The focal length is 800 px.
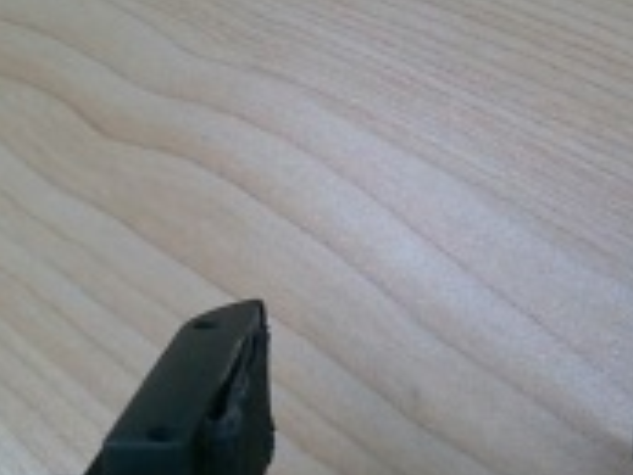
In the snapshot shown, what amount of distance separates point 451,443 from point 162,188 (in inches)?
3.24

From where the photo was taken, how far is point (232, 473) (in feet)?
0.248

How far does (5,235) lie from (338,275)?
7.5 cm

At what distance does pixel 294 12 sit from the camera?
0.618 feet

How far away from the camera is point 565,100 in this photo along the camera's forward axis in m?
0.154

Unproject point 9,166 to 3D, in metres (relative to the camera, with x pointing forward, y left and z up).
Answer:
(0.185, 0.068, 0.015)

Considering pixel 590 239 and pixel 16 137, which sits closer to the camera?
pixel 590 239

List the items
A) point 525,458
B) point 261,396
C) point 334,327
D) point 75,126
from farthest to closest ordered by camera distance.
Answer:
point 75,126, point 334,327, point 525,458, point 261,396

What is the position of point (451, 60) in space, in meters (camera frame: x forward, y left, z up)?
(0.168, -0.029, 0.037)

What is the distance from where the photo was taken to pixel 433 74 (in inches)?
6.55

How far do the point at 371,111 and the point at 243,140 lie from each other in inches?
1.08

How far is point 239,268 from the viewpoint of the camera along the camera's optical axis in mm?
152

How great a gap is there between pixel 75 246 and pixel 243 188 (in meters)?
0.036

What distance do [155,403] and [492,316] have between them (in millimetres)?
73

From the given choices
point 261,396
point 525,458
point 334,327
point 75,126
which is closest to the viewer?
point 261,396

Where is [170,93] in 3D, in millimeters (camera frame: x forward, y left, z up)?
(184, 32, 32)

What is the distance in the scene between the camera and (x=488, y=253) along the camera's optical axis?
0.458 feet

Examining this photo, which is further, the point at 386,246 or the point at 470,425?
the point at 386,246

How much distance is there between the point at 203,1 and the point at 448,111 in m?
0.073

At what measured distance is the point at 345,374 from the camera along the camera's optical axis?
0.440 feet

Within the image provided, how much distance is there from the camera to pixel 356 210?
0.501ft

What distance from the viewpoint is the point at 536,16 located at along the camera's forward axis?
0.168 m

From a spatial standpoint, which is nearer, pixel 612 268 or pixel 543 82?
pixel 612 268
